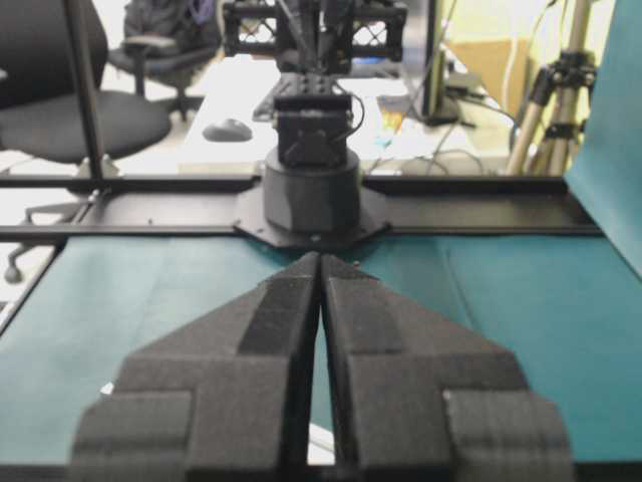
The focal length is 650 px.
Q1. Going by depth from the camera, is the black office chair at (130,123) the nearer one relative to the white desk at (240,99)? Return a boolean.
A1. false

